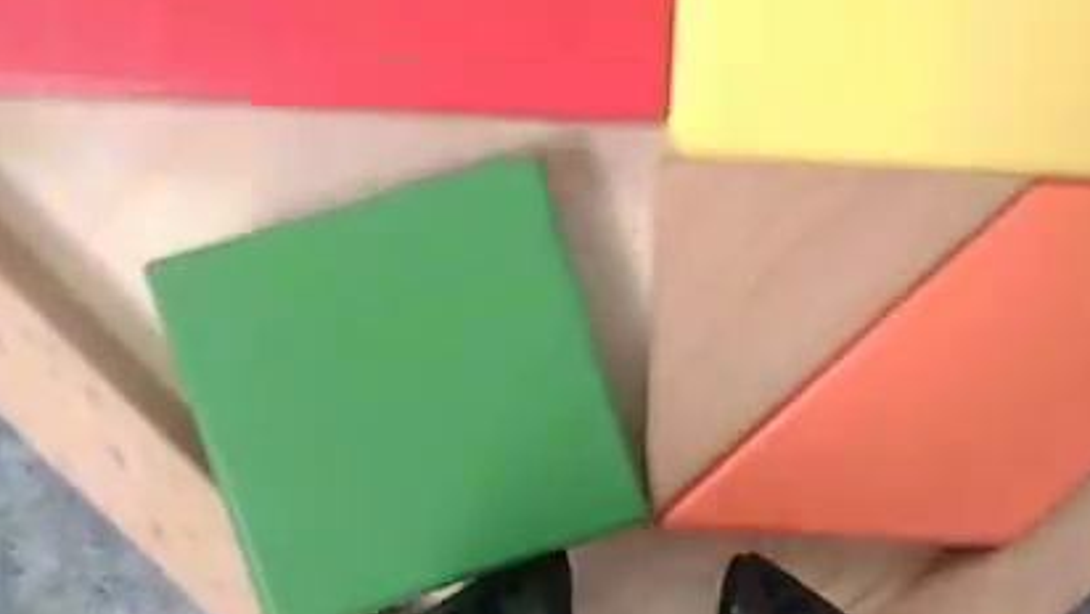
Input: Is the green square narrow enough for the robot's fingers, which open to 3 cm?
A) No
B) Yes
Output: A
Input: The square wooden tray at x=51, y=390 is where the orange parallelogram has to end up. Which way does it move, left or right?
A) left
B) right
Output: A
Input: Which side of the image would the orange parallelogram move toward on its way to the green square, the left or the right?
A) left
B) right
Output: A
